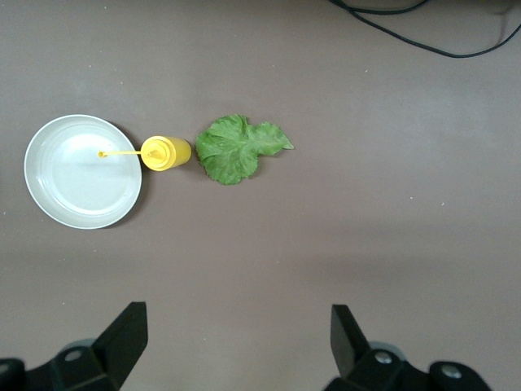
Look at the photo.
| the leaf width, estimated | 14.1 cm |
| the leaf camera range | 55.3 cm |
